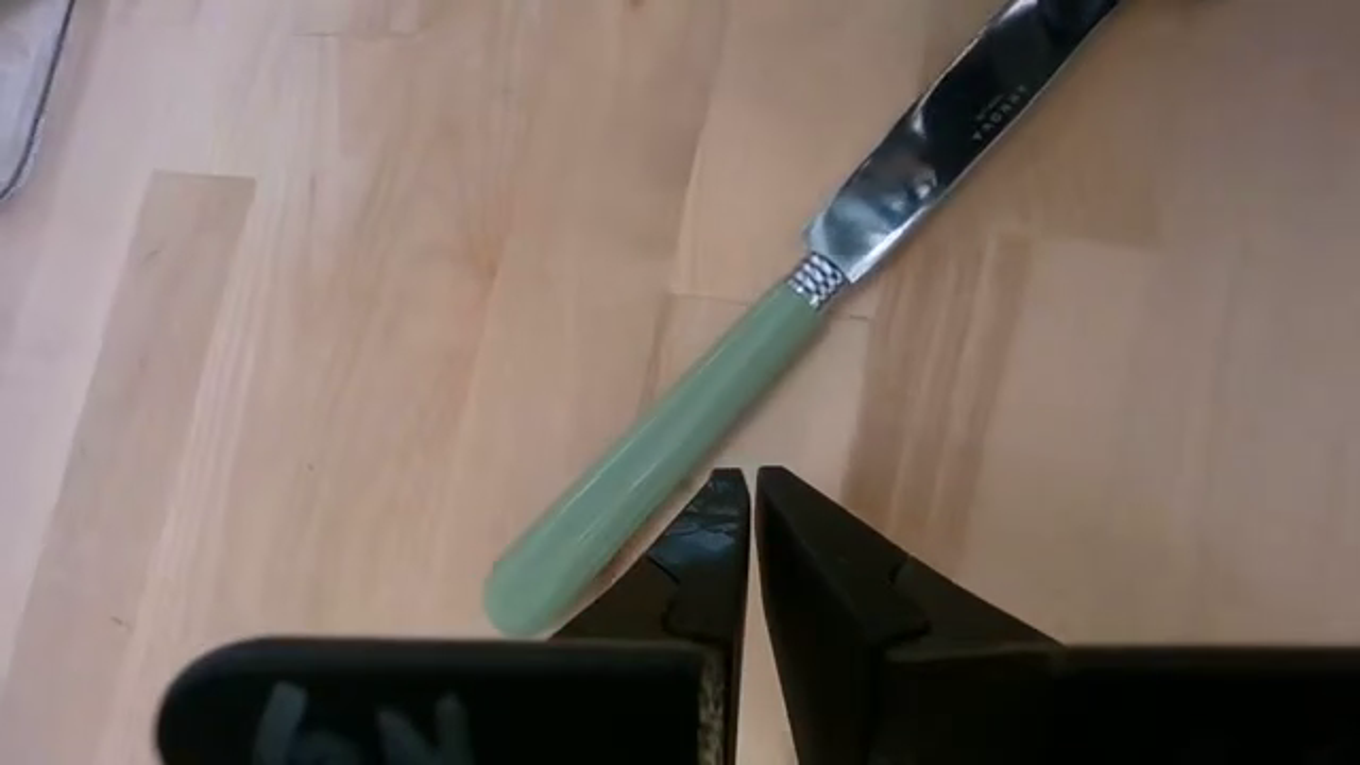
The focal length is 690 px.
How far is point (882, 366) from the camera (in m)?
0.140
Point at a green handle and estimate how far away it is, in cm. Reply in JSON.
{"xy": [555, 559], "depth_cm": 15.3}
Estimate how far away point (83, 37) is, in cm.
25.3
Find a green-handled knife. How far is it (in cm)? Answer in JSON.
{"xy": [989, 86], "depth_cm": 13.9}
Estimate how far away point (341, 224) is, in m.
0.196
